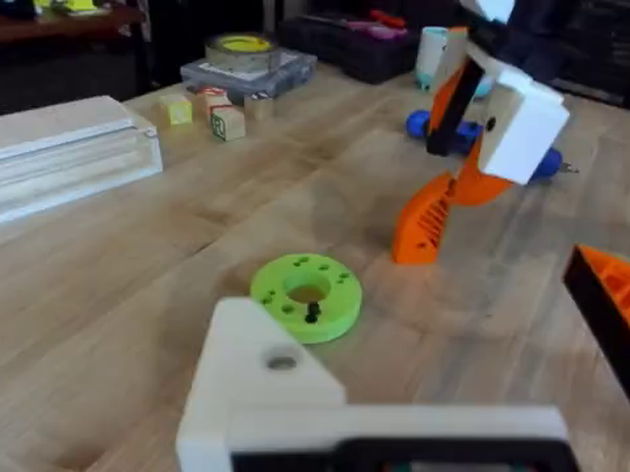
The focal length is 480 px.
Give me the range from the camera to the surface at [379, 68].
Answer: Close to 80.4 cm.
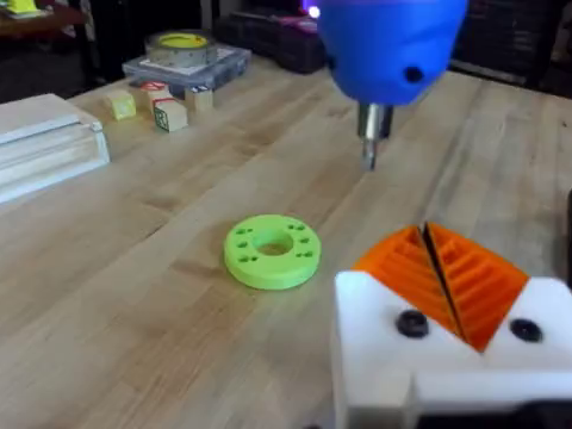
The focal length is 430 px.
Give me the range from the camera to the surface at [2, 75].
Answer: Close to 294.7 cm.
